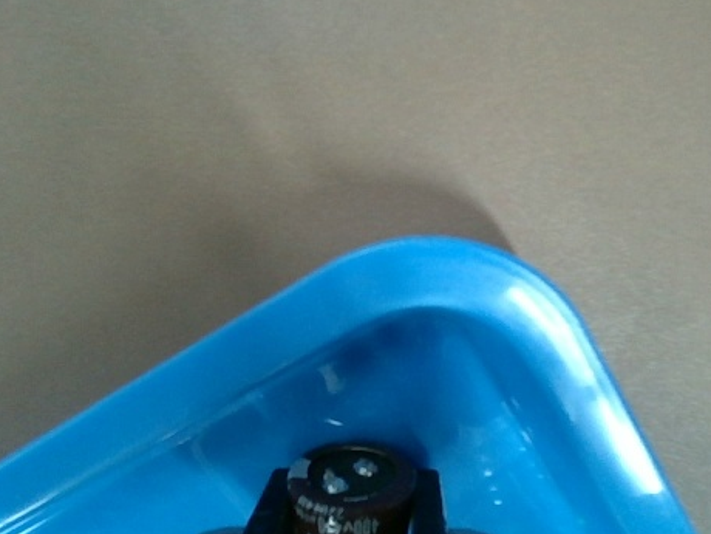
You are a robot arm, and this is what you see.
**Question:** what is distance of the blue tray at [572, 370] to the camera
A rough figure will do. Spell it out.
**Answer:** one hundred fifteen millimetres

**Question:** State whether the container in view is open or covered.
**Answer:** It is open, with no cover on it.

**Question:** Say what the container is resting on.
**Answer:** It is on a plain greyish-brown surface.

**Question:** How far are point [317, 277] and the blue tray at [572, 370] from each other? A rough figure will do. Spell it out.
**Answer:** fifty-three millimetres

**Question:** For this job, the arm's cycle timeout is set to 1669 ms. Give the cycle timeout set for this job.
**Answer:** 1669 ms

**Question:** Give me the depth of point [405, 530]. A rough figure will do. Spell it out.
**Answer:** one hundred twenty-nine millimetres

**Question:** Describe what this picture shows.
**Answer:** A dark cylindrical part with printed markings sits between black gripper fingers at the corner of a shiny blue plastic tray on a plain greyish-brown surface.

